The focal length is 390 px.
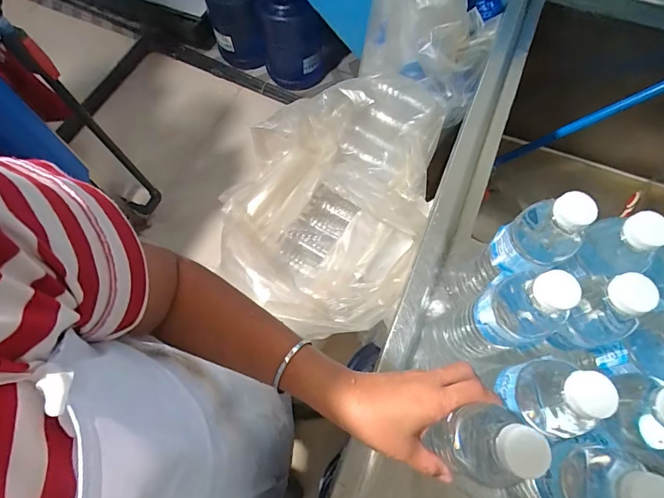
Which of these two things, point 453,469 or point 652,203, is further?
point 652,203

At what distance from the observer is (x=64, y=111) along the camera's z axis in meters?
1.015

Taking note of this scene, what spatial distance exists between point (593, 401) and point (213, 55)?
1970 millimetres

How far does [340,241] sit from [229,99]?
1.301 metres

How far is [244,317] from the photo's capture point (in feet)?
1.181

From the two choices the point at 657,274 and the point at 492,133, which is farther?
the point at 492,133

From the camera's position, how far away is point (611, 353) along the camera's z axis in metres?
0.354

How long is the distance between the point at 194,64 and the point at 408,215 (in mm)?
1562

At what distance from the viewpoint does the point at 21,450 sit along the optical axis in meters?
0.164

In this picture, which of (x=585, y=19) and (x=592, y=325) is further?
(x=585, y=19)

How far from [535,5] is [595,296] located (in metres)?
0.629

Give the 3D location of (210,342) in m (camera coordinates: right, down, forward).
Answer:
(-0.113, 0.087, 0.367)

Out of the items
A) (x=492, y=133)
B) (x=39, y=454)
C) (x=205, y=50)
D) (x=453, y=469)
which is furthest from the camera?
(x=205, y=50)

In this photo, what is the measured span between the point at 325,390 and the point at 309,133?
71.4 cm

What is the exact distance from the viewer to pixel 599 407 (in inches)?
10.59

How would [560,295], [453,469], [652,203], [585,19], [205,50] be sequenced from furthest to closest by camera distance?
[205,50]
[652,203]
[585,19]
[453,469]
[560,295]

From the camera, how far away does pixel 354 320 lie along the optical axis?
78.8 cm

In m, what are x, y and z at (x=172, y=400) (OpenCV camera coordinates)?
(-0.100, 0.095, 0.248)

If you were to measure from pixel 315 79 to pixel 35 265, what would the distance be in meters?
1.844

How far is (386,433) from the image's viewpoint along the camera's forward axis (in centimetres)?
32.5

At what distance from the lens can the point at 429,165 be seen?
893mm

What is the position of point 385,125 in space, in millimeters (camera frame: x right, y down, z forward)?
(140, -323, 1026)

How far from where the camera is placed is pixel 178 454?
0.730 ft
